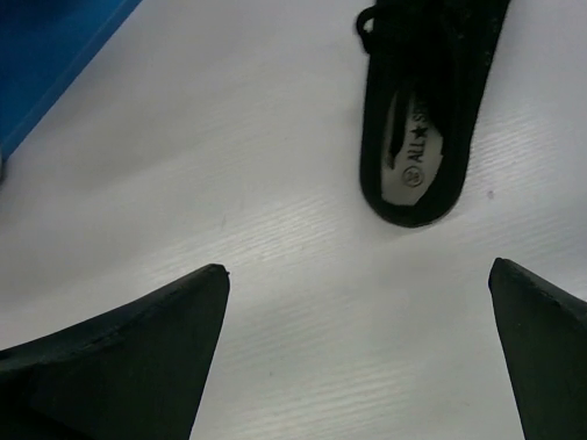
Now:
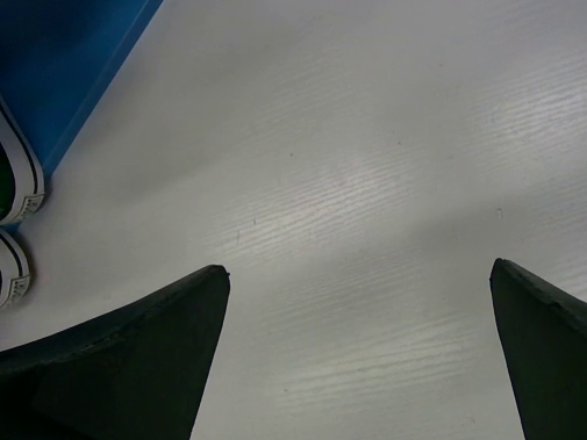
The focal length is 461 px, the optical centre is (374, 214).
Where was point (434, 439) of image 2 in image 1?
[423, 428]
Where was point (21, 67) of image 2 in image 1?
out of view
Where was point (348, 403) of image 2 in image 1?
[334, 395]
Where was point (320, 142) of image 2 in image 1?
[313, 127]
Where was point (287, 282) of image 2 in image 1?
[273, 269]
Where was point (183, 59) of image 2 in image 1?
[172, 43]
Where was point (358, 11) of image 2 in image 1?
[355, 6]
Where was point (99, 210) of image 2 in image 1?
[63, 196]
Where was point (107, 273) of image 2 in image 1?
[66, 264]
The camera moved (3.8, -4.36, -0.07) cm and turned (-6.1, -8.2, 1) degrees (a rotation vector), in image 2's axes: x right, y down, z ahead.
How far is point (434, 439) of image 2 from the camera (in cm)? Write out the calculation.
In image 1: (423, 428)
Lens distortion: small
Without the rotation = (423, 428) rotated by (6.1, 8.2, -1) degrees = (491, 374)
Disparity in y = 374 - 439 = -65 px
Pixels from centre = 374 - 214 = 160 px
Depth = (focal length * move down - pixels from centre * move ahead) / disparity = (461 * (-4.36) - 160 * (-0.07)) / (-65) = (-2009.96 - (-11.2)) / (-65) = -1998.76 / (-65) = 30.8 cm
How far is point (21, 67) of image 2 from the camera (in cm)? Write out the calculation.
In image 1: out of view, so can't triangulate
Depth ≈ 35.3 cm
